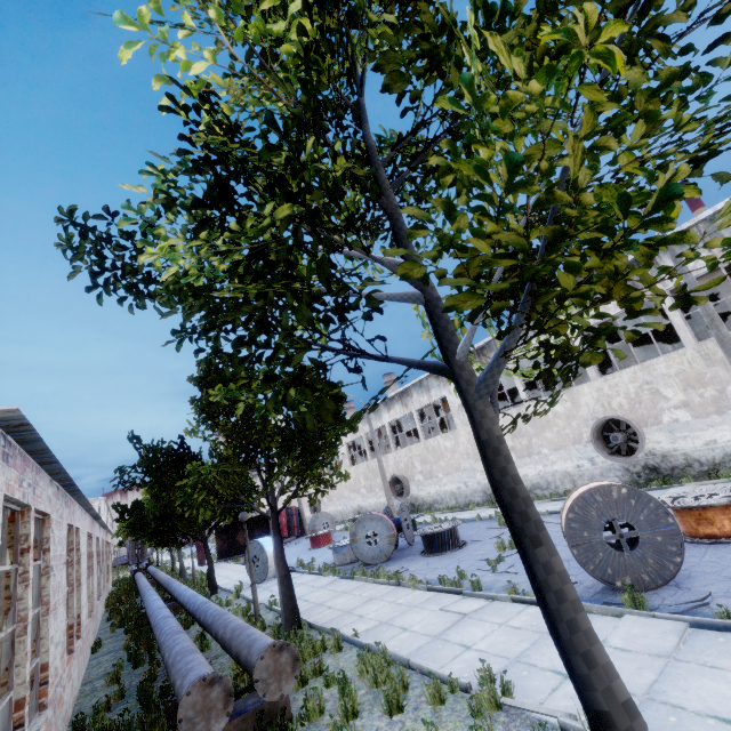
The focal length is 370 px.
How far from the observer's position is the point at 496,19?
11.3 feet

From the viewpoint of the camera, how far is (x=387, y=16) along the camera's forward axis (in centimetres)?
395

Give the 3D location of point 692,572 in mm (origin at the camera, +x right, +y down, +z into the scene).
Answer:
(6778, 4294, 7570)

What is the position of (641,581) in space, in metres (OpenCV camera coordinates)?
(5.53, 4.34, 7.33)

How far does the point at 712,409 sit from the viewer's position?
14945mm

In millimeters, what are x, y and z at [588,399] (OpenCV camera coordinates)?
(11512, 1737, 18844)

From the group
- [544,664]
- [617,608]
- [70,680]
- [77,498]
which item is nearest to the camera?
[544,664]

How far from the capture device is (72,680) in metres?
9.05

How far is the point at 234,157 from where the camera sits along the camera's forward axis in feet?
11.2

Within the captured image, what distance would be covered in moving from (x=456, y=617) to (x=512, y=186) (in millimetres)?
9217

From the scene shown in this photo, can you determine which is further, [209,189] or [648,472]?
[648,472]

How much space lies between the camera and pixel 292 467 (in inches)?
454

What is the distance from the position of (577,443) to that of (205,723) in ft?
64.6

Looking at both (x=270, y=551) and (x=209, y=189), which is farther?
(x=270, y=551)

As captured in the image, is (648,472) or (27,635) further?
(648,472)

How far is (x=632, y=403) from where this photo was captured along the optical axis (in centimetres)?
1725

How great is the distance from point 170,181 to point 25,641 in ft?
21.5

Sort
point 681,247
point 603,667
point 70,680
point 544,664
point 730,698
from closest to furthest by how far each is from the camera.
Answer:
point 603,667 < point 730,698 < point 544,664 < point 70,680 < point 681,247

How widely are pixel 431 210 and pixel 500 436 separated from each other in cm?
353

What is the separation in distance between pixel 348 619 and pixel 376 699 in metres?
4.35

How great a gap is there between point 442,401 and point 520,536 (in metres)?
28.8

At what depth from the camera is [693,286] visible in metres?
11.8

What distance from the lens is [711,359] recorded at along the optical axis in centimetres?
1492
